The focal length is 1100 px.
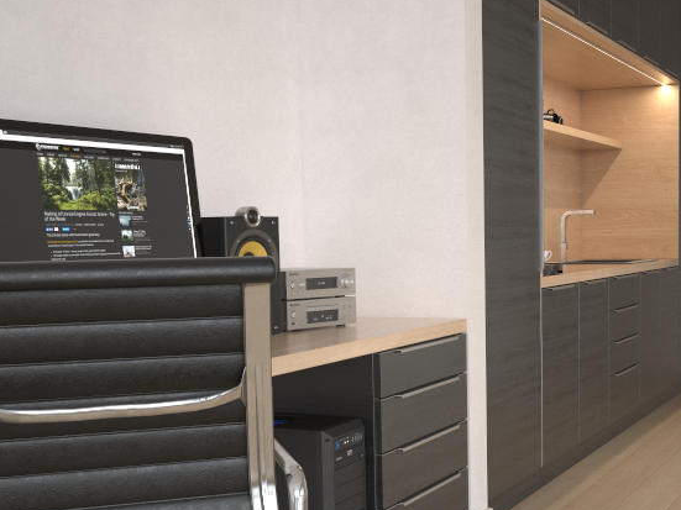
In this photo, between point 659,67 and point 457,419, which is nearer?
point 457,419

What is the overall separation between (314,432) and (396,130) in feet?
3.96

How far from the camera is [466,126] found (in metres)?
3.47

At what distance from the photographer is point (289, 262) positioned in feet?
12.1

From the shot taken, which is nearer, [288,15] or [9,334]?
[9,334]

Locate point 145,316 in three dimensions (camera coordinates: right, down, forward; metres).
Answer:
(-0.27, 0.09, 1.56)

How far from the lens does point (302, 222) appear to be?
3.76 m

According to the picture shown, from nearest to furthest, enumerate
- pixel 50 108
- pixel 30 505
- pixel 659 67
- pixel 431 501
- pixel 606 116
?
pixel 30 505, pixel 50 108, pixel 431 501, pixel 659 67, pixel 606 116

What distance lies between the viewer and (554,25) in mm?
4573

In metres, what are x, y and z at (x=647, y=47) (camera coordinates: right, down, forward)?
(1.59, -1.07, 5.67)

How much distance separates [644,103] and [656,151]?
0.97 ft

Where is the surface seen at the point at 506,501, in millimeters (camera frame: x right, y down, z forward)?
(606, 905, 3934)

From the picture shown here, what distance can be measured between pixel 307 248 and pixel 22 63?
4.40 feet

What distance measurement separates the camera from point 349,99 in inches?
144

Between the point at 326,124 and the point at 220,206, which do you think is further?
the point at 326,124

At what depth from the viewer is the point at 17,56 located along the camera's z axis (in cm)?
264

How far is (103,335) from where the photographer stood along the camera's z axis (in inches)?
61.2

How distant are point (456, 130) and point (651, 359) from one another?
2.84 m

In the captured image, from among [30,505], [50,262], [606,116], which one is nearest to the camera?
[50,262]

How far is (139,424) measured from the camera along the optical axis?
1612mm

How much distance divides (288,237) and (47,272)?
2225 millimetres

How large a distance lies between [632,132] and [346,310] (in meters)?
3.80

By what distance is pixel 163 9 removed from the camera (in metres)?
3.12
